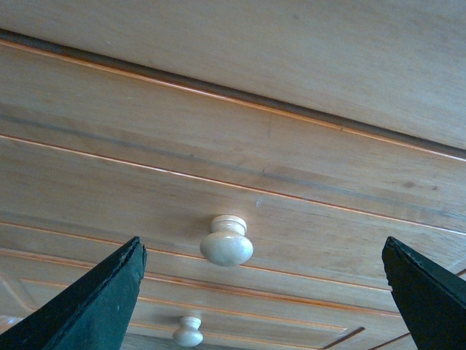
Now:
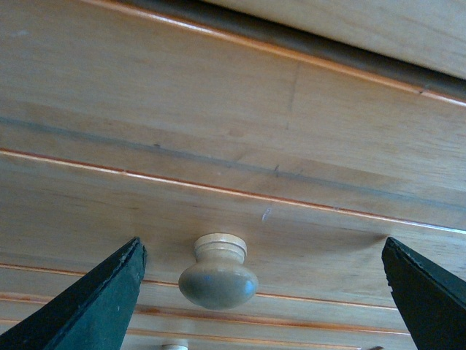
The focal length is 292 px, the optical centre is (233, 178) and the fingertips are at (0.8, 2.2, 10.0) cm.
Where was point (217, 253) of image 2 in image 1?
[225, 227]
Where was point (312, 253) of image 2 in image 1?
[293, 233]
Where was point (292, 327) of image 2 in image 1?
[285, 301]
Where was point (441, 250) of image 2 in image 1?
[385, 234]
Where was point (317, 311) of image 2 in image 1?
[304, 286]
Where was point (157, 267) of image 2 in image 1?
[183, 240]
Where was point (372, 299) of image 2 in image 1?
[346, 277]
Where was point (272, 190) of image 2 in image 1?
[261, 185]
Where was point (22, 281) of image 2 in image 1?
[86, 250]
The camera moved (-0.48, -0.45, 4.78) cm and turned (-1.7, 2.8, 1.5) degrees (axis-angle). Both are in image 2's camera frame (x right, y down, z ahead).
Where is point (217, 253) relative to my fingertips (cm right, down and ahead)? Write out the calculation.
In image 1: (225, 227)
Lens distortion: small
Without the rotation = (225, 227) rotated by (1.7, -2.8, -1.5) degrees = (212, 219)
Shift in y = 219 - 253 = -34 px
Pixels from centre = 219 - 178 = 41 px
Depth = (focal length · move down - pixels from centre · move ahead) / shift = (292 · (-0.45) - 41 · 4.78) / (-34) = (-131.4 - 195.98) / (-34) = -327.38 / (-34) = 9.6 cm
Right of the camera = (x - centre x) · depth / focal length = (217 - 233) · 9.6 / 292 = -0.5 cm
Down from the camera = (y - centre y) · depth / focal length = (253 - 178) · 9.6 / 292 = 2.5 cm
Offset = (right, down, depth) - fingertips = (-0.5, 2.5, 9.6) - (0.8, 2.2, 10.0) = (-1.3, 0.3, -0.4) cm
Would the fingertips close on that exact spot? yes
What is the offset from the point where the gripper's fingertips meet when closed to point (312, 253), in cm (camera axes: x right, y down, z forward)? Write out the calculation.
In image 1: (293, 233)
Lens distortion: small
Without the rotation = (293, 233) rotated by (1.7, -2.8, -1.5) degrees = (279, 222)
Shift in x = 279 - 312 = -33 px
Pixels from centre = 279 - 233 = 46 px
Depth = (focal length · move right - pixels from centre · move ahead) / shift = (292 · (-0.48) - 46 · 4.78) / (-33) = (-140.16 - 219.88) / (-33) = -360.04 / (-33) = 10.9 cm
Right of the camera = (x - centre x) · depth / focal length = (312 - 233) · 10.9 / 292 = 2.9 cm
Down from the camera = (y - centre y) · depth / focal length = (253 - 178) · 10.9 / 292 = 2.8 cm
Offset = (right, down, depth) - fingertips = (2.9, 2.8, 10.9) - (0.8, 2.2, 10.0) = (2.1, 0.6, 0.9) cm
Would the fingertips close on that exact spot? maybe
